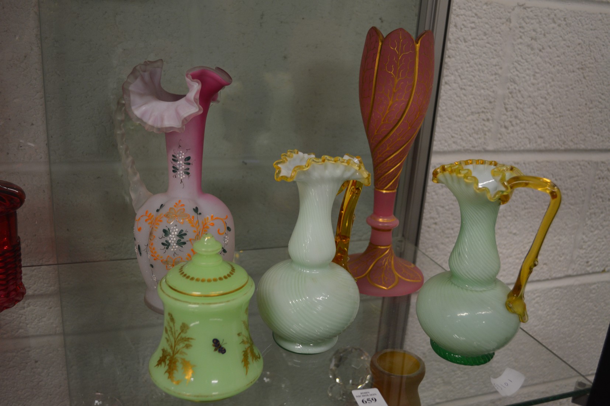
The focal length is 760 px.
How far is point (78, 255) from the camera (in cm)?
96.4
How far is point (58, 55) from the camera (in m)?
0.878
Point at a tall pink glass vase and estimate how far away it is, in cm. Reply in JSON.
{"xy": [390, 148], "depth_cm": 89.3}
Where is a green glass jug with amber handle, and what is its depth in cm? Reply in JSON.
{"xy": [474, 265], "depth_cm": 78.9}
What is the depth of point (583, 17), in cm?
109.1
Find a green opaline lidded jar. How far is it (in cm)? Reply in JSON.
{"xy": [205, 328], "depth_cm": 71.1}
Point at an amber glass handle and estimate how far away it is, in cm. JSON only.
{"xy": [538, 240], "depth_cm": 78.1}
